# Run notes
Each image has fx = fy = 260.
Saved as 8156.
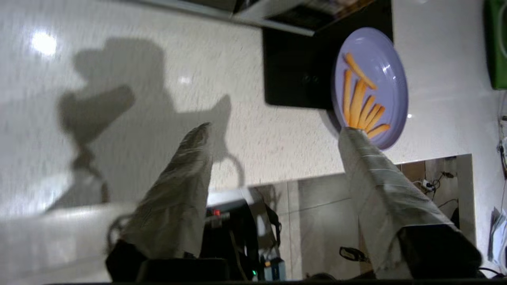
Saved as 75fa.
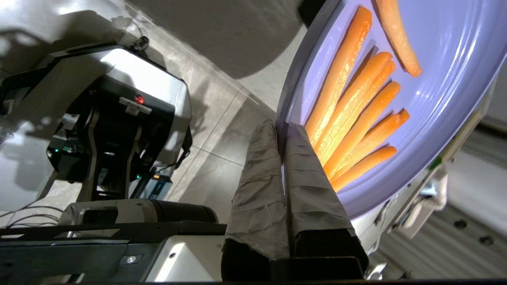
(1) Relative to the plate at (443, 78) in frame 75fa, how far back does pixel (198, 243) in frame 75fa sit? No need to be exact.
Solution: It's 9 inches farther away.
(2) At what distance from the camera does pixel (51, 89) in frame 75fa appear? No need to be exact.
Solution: It's 27 inches away.
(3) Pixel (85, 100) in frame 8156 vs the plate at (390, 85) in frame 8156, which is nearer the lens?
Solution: Closer: pixel (85, 100) in frame 8156
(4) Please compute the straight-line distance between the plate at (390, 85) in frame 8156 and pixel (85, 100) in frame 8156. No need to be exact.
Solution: About 18 inches apart.
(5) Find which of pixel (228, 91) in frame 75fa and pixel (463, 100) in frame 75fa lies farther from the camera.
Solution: It's pixel (228, 91) in frame 75fa.
